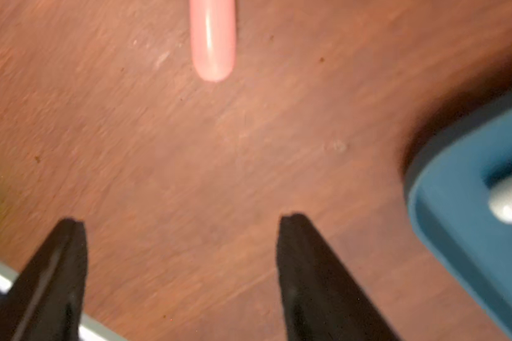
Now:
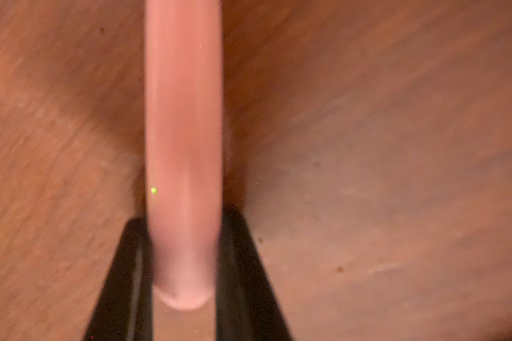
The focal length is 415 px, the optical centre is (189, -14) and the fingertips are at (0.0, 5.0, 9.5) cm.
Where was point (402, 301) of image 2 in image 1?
[361, 85]
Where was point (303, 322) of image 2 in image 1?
[297, 119]
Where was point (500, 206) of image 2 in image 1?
out of view
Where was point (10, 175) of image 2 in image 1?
out of view
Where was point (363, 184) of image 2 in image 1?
out of view
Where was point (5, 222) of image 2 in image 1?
[93, 43]
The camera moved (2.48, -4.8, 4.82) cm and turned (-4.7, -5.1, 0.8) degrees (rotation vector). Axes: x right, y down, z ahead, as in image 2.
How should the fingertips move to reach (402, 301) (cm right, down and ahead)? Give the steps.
Match in image 1: (361, 85)
Lens distortion: small
Corrected for the turn = (361, 85) rotated by (4.7, 5.1, -0.8) degrees = (404, 50)
Disparity in y = 50 − 301 = -251 px
Pixels from centre = 50 − (-14) = 64 px
Depth = (focal length × move down − pixels from centre × move ahead) ÷ disparity = (415 × (-4.8) − 64 × 4.82) ÷ (-251) = (-1992 − 308.48) ÷ (-251) = -2300.48 ÷ (-251) = 9.2 cm
Right of the camera ≈ 4.7 cm
Down from the camera ≈ 6.5 cm
From the fingertips = (right, down, depth) − fingertips = (4.7, 6.5, 9.2) − (0.0, 5.0, 9.5) = (4.7, 1.5, -0.3) cm
If I closed now, would that point be between the fingertips? maybe
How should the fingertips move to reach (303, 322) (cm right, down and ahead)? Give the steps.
Match in image 1: (297, 119)
Lens distortion: small
Corrected for the turn = (297, 119) rotated by (4.7, 5.1, -0.8) degrees = (336, 84)
Disparity in y = 84 − 322 = -238 px
Pixels from centre = 84 − (-14) = 98 px
Depth = (focal length × move down − pixels from centre × move ahead) ÷ disparity = (415 × (-4.8) − 98 × 4.82) ÷ (-238) = (-1992 − 472.36) ÷ (-238) = -2464.36 ÷ (-238) = 10.4 cm
Right of the camera ≈ 2.8 cm
Down from the camera ≈ 7.9 cm
From the fingertips = (right, down, depth) − fingertips = (2.8, 7.9, 10.4) − (0.0, 5.0, 9.5) = (2.8, 2.9, 0.9) cm
If I closed now, would that point be between the fingertips? no
